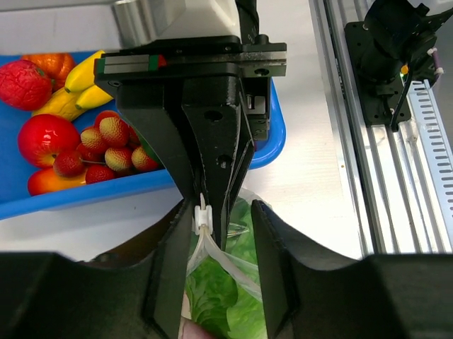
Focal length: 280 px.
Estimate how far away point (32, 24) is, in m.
0.06
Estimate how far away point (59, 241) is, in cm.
41.4
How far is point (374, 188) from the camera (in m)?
0.41
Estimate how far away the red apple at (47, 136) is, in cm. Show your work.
Physical size ≈ 8.0 cm
Edges: (22, 156), (69, 120)
Size in the image = √((69 - 22)² + (156 - 120)²) = 59 px
Distance = focal length × physical size / size in the image = 280 × 8.0 / 59 = 38.0 cm
